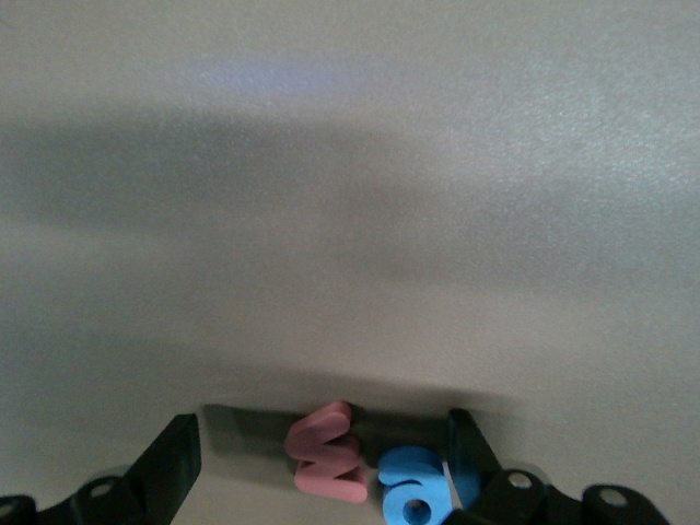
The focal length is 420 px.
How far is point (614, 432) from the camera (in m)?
0.139
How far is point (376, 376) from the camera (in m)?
0.143
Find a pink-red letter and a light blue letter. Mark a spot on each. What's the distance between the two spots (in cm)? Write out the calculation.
Pink-red letter: pixel (327, 464), depth ≈ 14.4 cm
Light blue letter: pixel (415, 498), depth ≈ 14.3 cm
Gap in the image plane ≈ 3.2 cm
Depth gap = 14.4 - 14.3 = 0.1 cm
Total distance = √(gap in the image plane² + depth gap²) = √(3.2² + 0.1²) = 3.2 cm
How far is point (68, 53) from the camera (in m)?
0.127
